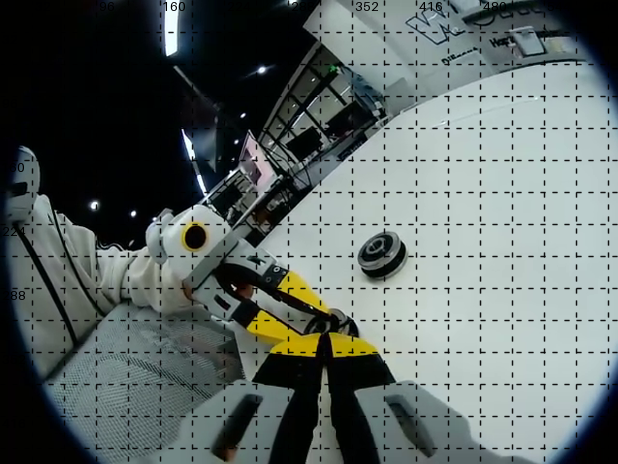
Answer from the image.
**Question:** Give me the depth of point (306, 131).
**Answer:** ~268.3 cm

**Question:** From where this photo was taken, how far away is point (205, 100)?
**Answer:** ~49.6 cm

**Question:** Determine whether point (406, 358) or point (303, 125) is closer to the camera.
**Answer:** Point (406, 358)

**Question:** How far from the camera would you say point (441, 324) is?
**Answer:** ~9.6 cm

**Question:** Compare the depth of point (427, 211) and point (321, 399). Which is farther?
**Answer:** Point (427, 211)

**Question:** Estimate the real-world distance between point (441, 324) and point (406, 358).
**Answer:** ~2.9 cm

